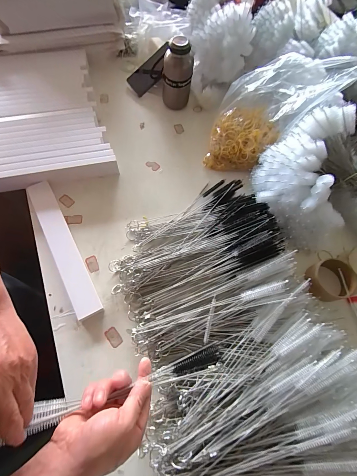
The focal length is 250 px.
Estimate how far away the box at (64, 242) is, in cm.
54.7
